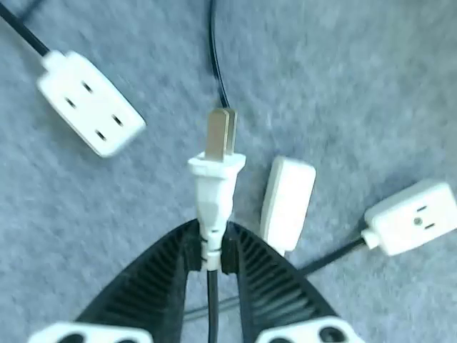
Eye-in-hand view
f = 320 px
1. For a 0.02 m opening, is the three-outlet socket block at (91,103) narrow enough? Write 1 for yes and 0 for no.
0
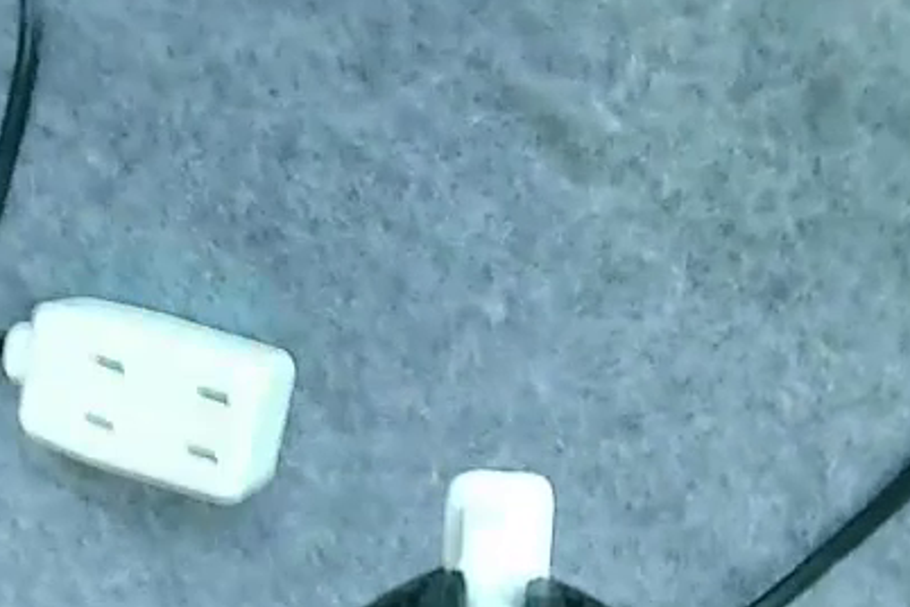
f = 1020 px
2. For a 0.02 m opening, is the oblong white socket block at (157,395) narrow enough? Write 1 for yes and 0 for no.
0
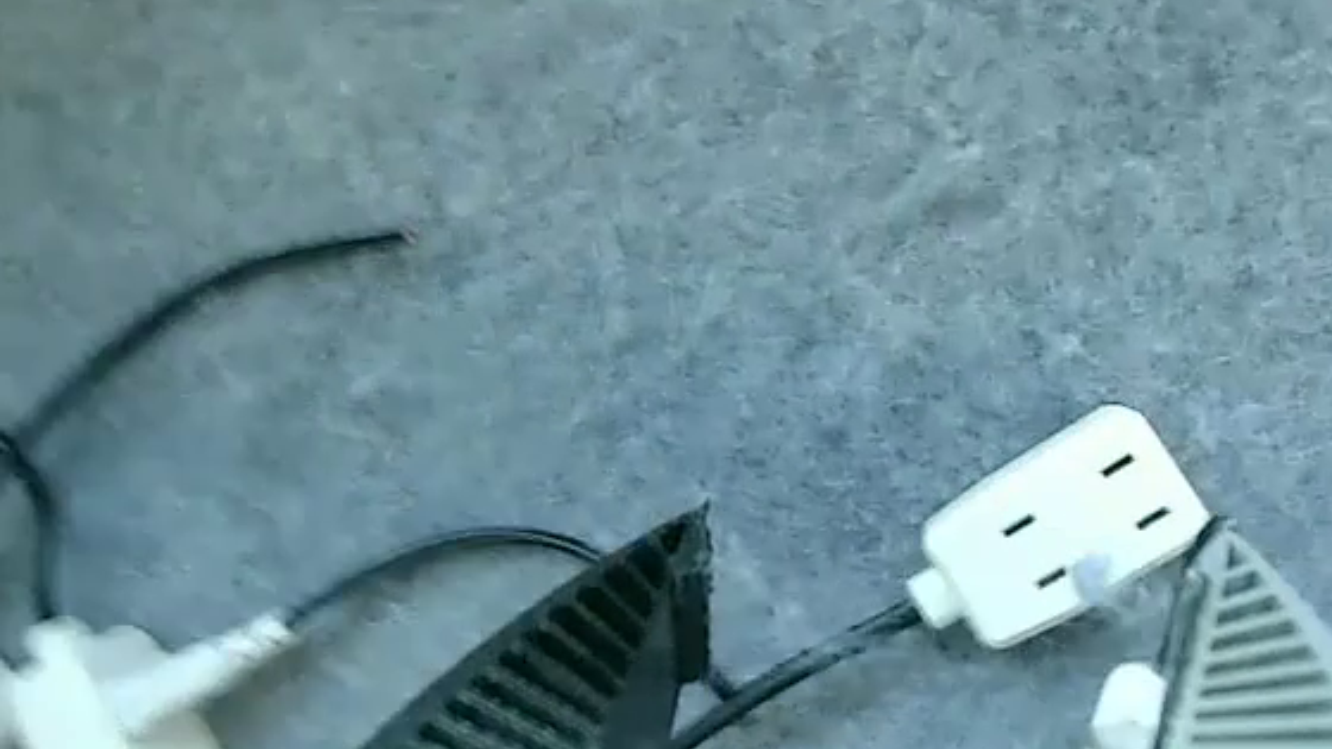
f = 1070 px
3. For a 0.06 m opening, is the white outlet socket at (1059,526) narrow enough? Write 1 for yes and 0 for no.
1
